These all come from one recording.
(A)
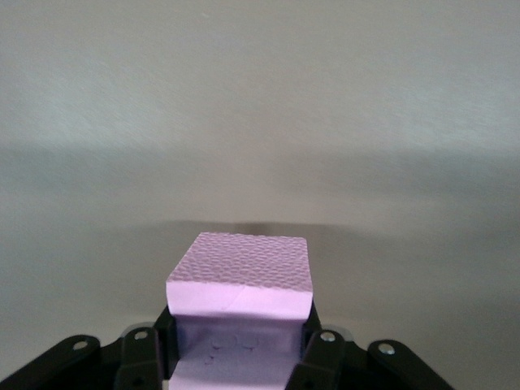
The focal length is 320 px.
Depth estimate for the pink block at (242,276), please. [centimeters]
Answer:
13.0
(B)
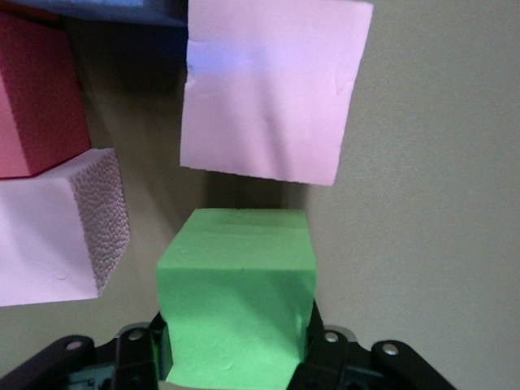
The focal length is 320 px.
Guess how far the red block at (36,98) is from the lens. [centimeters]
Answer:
13.1
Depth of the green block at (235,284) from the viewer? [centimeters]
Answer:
11.2
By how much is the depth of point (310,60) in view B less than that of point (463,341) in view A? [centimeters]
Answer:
13.7
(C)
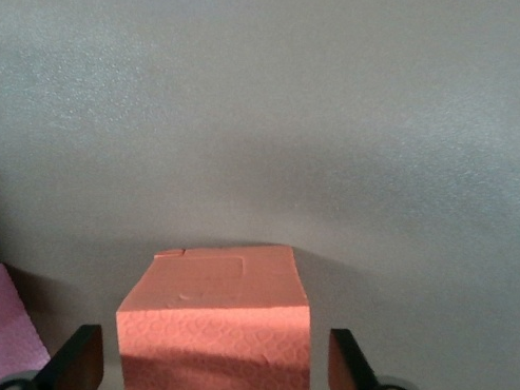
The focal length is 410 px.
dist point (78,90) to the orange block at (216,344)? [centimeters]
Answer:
12.0
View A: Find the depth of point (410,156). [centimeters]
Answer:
21.6
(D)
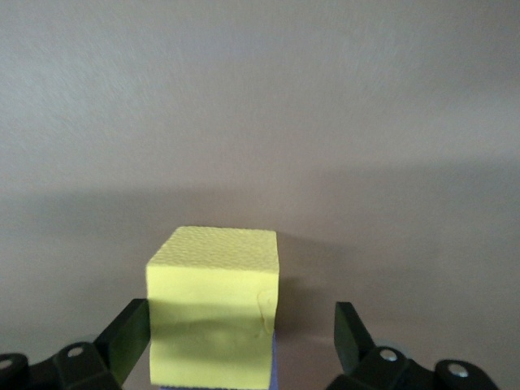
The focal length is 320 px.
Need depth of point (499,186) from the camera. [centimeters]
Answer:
18.2
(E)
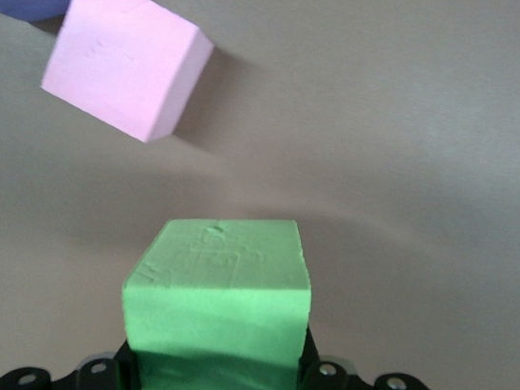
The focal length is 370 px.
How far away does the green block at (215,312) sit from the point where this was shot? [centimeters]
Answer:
11.3
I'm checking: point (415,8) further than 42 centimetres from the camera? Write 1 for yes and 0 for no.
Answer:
0
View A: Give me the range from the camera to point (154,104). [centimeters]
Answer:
21.3
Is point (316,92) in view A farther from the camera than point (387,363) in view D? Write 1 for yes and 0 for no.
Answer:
1
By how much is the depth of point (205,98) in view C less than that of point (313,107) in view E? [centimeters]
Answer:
6.9
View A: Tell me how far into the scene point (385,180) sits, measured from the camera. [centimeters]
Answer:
21.9
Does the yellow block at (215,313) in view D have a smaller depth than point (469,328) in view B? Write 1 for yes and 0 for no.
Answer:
1
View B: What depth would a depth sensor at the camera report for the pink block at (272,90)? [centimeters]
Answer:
10.8
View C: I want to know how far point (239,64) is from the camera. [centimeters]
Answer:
17.0
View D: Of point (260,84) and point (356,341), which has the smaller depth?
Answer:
point (356,341)
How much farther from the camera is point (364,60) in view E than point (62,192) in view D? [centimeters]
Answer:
4.1
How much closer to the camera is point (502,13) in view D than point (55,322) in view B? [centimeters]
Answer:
6.9
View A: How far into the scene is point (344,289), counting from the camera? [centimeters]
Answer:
23.4
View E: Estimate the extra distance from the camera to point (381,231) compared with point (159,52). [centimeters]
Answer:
8.3
